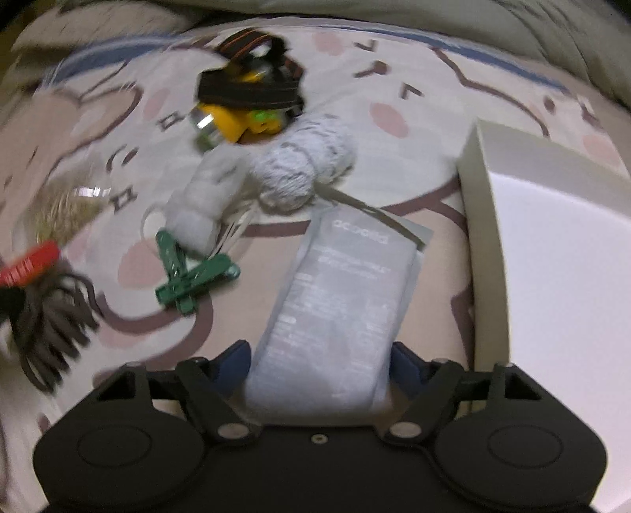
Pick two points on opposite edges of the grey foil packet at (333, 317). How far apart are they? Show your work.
Physical size ≈ 5.7 cm
Opposite edges: (278, 299), (394, 337)
Size in the image = √((394 - 278)² + (337 - 299)²) = 122 px
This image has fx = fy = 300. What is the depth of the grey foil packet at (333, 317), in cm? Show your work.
Depth = focal length × physical size / size in the image = 300 × 5.7 / 122 = 14.0 cm
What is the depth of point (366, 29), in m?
0.31
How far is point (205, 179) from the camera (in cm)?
16.1
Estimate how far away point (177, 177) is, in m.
0.21
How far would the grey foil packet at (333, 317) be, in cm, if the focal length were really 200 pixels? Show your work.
Depth = focal length × physical size / size in the image = 200 × 5.7 / 122 = 9.3 cm
